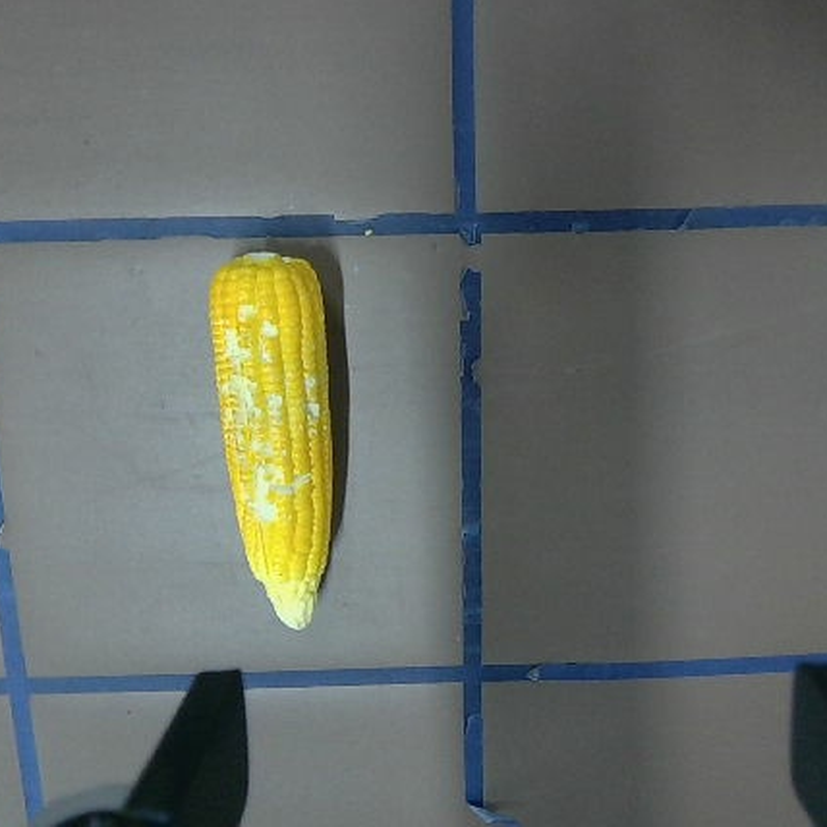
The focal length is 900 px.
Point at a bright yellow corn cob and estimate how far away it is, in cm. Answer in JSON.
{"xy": [267, 313], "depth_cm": 38.0}
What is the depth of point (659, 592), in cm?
46.9
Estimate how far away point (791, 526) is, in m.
0.461
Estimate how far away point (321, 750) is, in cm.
48.7
